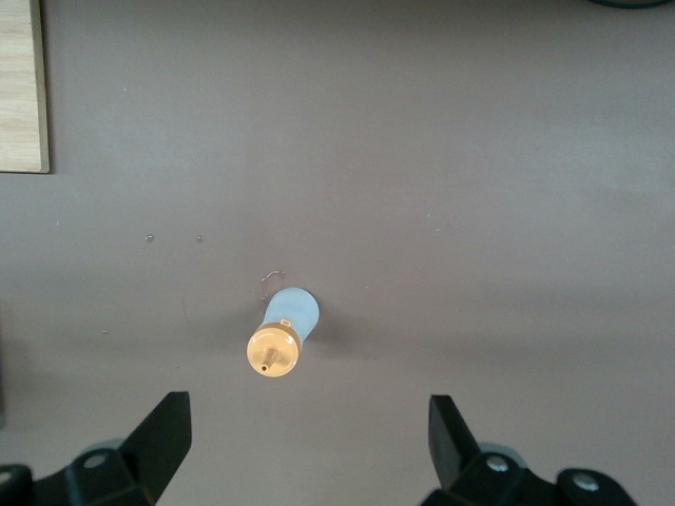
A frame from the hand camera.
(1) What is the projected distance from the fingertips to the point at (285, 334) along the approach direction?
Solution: Projected onto the approach axis, the distance from the fingertips to the point at (285, 334) comes to 24 centimeters.
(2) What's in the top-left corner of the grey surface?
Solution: A pale wooden board or panel is at the top-left corner, partly out of frame.
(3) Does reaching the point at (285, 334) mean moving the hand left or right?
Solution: In this image, the point at (285, 334) sits on the gripper's left.
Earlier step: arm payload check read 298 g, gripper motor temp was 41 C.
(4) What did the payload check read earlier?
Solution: The payload check read 298 g.
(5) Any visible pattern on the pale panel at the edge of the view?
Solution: Yes, it has a light wood grain.
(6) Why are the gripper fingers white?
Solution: They aren't white, the gripper fingers are black.
